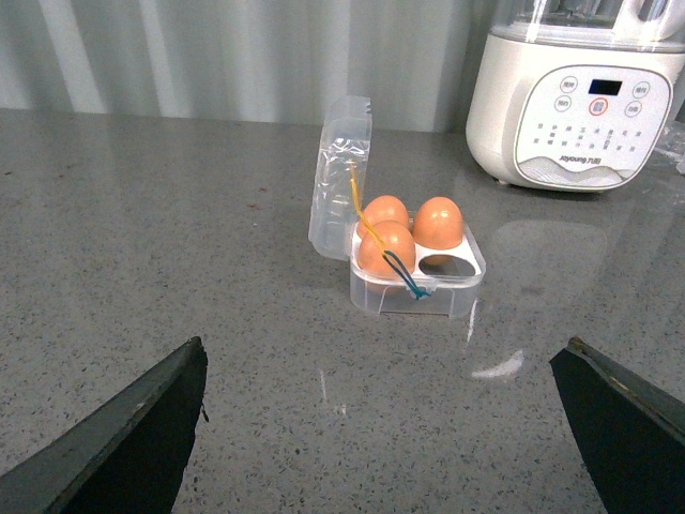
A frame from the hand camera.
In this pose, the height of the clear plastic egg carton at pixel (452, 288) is 3.8 cm.
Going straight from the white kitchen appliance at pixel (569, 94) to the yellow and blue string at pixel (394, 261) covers 31.0 cm.
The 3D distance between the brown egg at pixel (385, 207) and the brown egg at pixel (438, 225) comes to 4.3 cm.
